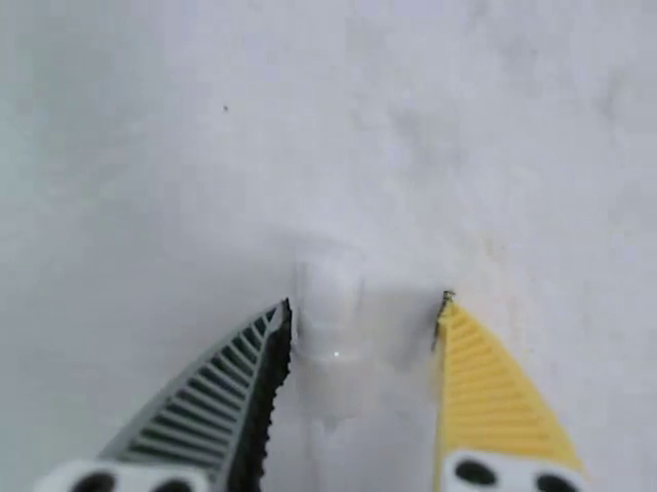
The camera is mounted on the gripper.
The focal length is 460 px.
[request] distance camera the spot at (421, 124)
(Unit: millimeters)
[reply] roughly 118 millimetres
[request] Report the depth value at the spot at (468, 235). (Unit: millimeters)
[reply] roughly 123 millimetres
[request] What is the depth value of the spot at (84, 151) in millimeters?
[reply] roughly 143 millimetres
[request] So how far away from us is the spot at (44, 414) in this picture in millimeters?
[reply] roughly 181 millimetres
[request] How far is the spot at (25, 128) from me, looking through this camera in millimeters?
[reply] roughly 146 millimetres
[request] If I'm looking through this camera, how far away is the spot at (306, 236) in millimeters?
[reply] roughly 134 millimetres
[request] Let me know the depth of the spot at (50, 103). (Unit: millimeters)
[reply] roughly 141 millimetres
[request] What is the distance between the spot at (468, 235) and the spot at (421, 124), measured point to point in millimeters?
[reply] roughly 32 millimetres
